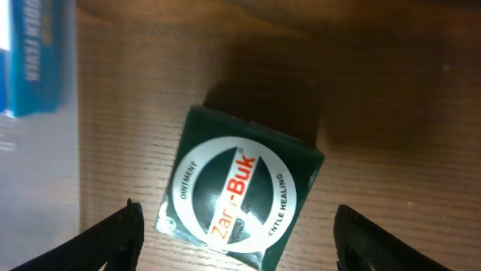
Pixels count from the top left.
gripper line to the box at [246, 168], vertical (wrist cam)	1.7 centimeters up.
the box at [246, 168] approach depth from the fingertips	1.3 centimeters.
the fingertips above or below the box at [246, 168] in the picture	Below.
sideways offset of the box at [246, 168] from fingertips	0.3 centimeters right.
